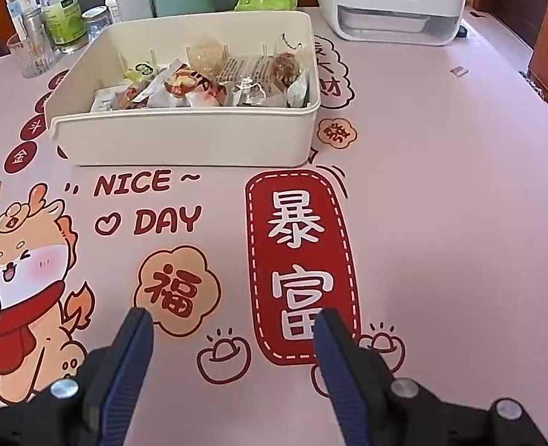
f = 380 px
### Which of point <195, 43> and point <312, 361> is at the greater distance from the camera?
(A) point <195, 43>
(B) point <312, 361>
A

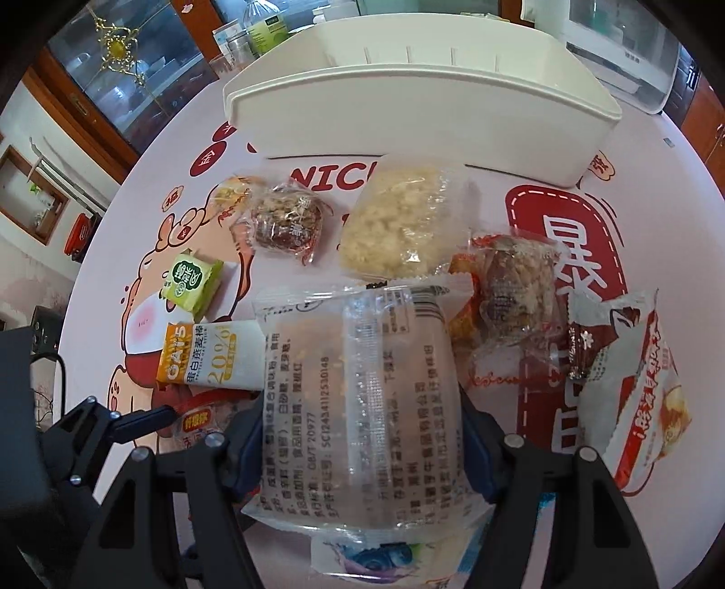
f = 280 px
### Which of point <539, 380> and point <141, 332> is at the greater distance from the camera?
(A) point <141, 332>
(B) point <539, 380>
A

